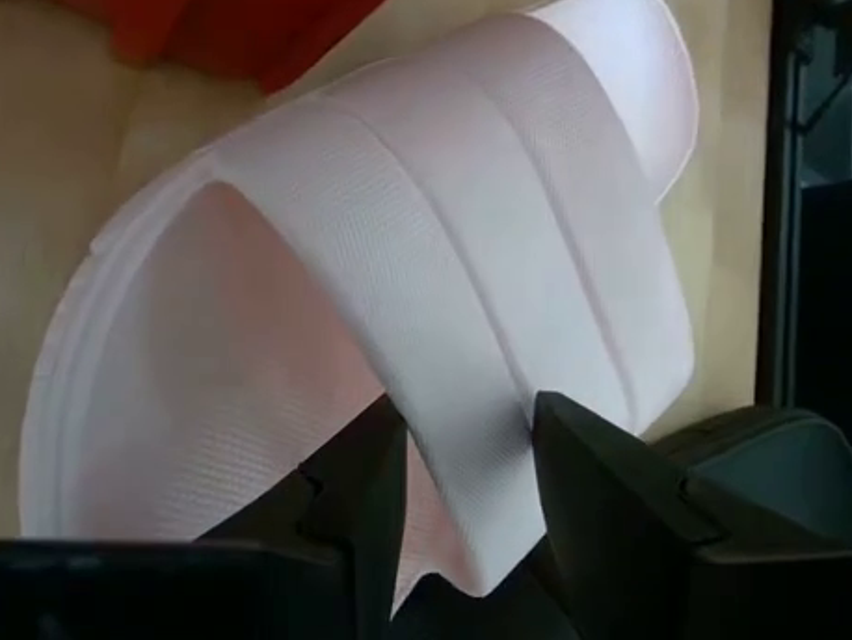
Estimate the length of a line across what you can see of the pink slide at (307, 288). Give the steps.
Physical size ≈ 12.8 cm
Endpoints: (72, 285), (682, 294)
Size in pixels = √((682 − 72)² + (294 − 285)²) = 610 px
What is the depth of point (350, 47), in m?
0.174
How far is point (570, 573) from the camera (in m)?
0.081
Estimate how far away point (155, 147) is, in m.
0.139
